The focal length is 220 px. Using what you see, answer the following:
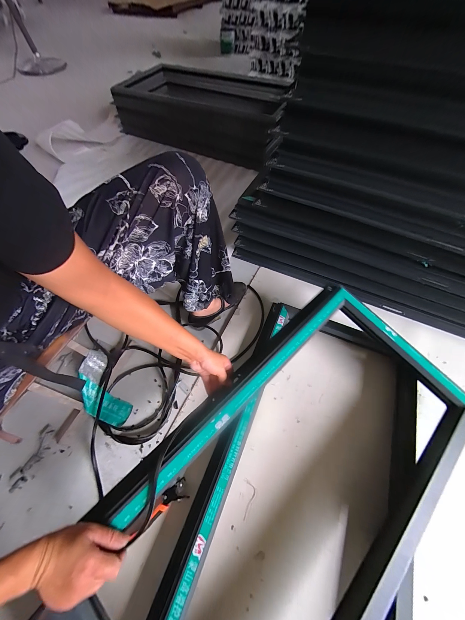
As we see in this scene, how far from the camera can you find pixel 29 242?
0.818ft

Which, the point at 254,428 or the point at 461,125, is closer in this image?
the point at 461,125

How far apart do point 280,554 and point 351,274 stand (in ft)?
2.53

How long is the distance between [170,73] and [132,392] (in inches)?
88.80

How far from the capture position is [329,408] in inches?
24.92

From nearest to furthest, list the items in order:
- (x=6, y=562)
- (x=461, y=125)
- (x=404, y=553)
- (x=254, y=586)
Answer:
(x=6, y=562) < (x=461, y=125) < (x=404, y=553) < (x=254, y=586)

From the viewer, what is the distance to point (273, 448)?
1.906 ft

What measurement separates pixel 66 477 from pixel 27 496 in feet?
0.30

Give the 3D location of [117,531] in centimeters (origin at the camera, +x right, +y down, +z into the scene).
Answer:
(-18.8, 36.2, 35.2)

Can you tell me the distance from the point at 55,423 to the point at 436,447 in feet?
3.25

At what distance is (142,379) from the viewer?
67.8 cm

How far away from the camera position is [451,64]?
0.32 m

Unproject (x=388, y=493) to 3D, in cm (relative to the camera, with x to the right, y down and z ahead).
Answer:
(35.5, 41.7, 48.9)

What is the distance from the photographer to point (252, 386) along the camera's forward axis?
1.538 ft

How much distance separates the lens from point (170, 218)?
0.36 metres

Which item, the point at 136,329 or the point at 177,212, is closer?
the point at 177,212

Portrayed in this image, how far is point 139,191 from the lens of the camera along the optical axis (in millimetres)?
329

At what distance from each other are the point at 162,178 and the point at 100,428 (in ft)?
2.15

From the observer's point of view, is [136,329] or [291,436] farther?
[291,436]

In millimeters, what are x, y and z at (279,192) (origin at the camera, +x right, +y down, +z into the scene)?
(130, -330, 603)

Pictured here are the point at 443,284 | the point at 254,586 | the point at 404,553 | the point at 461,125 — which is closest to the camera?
the point at 461,125

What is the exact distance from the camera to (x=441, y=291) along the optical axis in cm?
62.1

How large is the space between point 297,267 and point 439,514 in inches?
30.24
